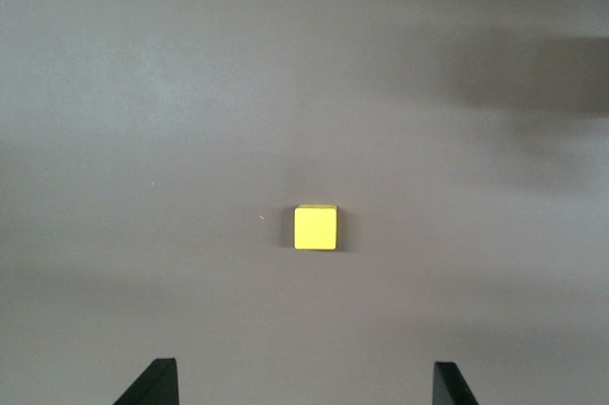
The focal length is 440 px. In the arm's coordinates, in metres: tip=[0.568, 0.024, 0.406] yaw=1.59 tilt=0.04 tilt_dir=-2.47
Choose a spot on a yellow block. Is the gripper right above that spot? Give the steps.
Yellow block: pixel (316, 221)
Going straight down, the gripper lands at: (333, 238)
Gap right in the picture ≈ -0.020 m
Gap up in the picture ≈ 0.021 m
Picture right, in the arm's axes = (cos(yaw), sin(yaw)) = (cos(1.59), sin(1.59)) = (-0.019, 1.000)
Picture up, in the arm's axes = (-sin(yaw), cos(yaw)) = (-1.000, -0.019)
Move = gap right · picture right + gap up · picture up = -0.020 · (-0.019, 1.000) + 0.021 · (-1.000, -0.019) = (-0.021, -0.020) m
New position = tip + move = (0.568, 0.024) + (-0.021, -0.020) = (0.547, 0.004) m
Length of the move = √((-0.021)² + (-0.020)²) = 0.029 m
Lined up (within 0.02 m)? 0.029 ≥ 0.02, so no
